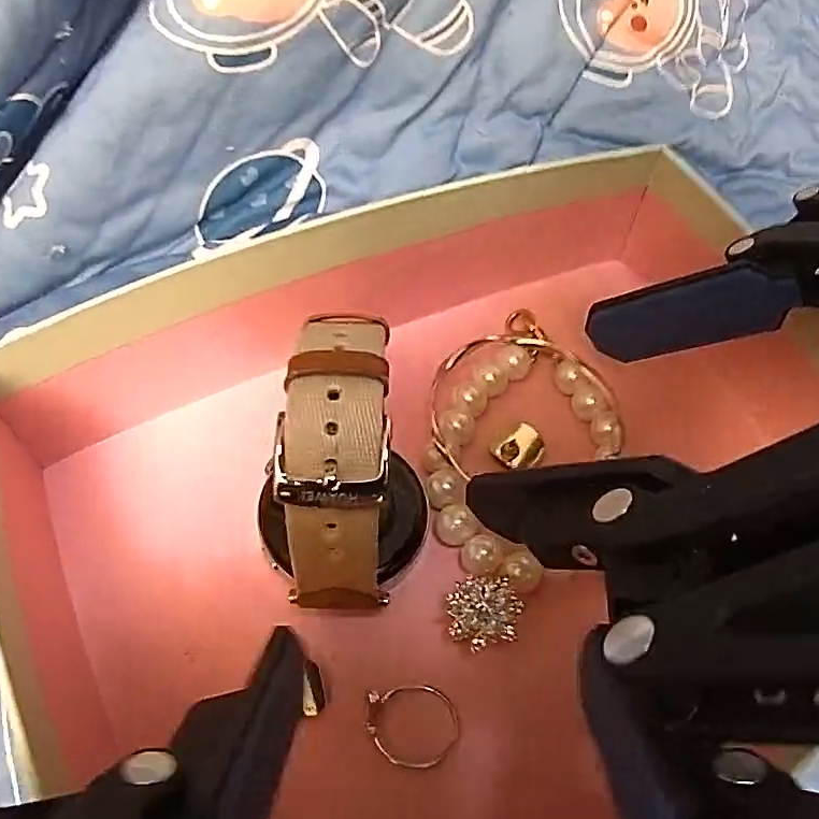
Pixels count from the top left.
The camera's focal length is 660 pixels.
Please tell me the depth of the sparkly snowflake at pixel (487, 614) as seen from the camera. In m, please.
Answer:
0.15
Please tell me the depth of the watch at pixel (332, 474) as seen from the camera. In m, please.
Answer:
0.11
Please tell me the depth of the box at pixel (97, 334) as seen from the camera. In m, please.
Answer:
0.13
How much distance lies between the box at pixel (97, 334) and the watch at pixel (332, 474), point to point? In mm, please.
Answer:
71
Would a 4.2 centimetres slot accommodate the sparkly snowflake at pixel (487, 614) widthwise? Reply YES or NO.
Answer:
YES
